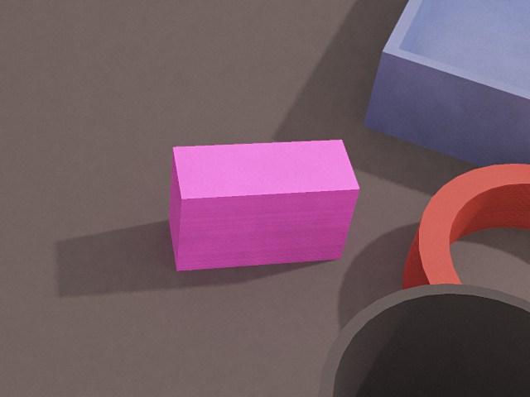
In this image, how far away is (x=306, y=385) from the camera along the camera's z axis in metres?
0.28

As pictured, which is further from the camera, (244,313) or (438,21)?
(438,21)

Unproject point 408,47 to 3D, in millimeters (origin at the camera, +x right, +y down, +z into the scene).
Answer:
(64, -67, 386)

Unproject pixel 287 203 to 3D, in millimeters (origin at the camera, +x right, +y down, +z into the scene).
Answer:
(8, 2, 287)

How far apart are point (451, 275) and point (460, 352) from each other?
6.9 cm

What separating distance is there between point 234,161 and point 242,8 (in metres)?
0.15

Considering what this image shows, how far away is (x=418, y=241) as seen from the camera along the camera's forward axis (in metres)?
0.29

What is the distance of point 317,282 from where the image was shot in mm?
306

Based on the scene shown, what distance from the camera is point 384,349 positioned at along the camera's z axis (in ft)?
0.69

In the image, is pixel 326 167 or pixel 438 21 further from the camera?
pixel 438 21

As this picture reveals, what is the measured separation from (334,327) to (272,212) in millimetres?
44

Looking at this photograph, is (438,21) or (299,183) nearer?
(299,183)

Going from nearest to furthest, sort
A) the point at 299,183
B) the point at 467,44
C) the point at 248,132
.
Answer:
the point at 299,183 < the point at 248,132 < the point at 467,44

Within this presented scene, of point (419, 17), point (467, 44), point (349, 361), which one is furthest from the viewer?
point (467, 44)

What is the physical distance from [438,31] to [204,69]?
0.388ft

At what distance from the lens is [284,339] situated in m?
0.29

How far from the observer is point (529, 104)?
33.1 centimetres

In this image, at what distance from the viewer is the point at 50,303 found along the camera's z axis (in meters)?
0.29

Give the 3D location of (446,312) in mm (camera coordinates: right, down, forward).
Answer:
(44, 27, 208)

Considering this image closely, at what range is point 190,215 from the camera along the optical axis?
283 mm

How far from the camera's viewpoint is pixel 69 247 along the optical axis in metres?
0.30

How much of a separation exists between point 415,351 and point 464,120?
15.4 centimetres

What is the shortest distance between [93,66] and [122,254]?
4.19 inches
